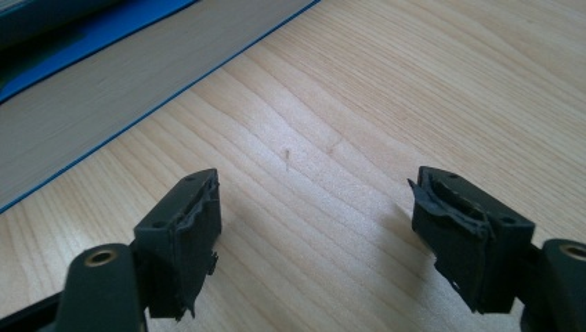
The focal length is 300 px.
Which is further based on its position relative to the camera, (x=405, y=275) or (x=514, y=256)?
(x=405, y=275)

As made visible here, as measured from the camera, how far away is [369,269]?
0.098m

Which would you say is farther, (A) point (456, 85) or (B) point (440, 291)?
(A) point (456, 85)

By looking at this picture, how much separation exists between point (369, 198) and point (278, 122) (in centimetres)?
4.9

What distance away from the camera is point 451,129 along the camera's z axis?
0.415 ft

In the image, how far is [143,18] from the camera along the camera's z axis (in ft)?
0.348

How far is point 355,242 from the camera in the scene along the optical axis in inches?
4.03

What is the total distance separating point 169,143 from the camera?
0.402 ft

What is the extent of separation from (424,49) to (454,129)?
51 mm

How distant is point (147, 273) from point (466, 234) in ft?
0.233

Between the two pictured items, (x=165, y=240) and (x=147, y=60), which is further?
(x=147, y=60)

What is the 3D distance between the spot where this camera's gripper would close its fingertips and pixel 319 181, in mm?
3

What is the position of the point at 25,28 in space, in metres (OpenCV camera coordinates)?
(-0.088, -0.046, 0.098)

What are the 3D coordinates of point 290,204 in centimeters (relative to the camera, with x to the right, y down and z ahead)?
(0.0, 1.4, 10.9)

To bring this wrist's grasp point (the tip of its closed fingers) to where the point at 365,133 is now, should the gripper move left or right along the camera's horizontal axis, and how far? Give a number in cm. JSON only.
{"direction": "right", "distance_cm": 2.2}

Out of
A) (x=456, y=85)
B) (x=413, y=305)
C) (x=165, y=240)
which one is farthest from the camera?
(x=456, y=85)

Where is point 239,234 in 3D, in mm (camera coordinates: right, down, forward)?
(-18, 23, 104)

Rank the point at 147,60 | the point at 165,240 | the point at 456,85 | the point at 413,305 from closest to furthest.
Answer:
the point at 165,240 < the point at 413,305 < the point at 147,60 < the point at 456,85

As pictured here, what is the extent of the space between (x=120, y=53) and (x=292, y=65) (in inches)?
2.88

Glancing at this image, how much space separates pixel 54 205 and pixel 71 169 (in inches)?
0.59

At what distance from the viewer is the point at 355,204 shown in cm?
10.9

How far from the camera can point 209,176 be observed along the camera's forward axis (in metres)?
0.086

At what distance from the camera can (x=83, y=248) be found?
0.101 metres

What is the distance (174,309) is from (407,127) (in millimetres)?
108

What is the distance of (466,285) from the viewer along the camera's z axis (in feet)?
0.232

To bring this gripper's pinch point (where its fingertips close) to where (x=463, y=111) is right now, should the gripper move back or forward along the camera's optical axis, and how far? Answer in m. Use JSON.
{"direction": "forward", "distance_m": 0.019}

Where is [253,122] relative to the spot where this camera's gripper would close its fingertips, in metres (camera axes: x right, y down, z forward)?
(-0.025, -0.027, 0.016)
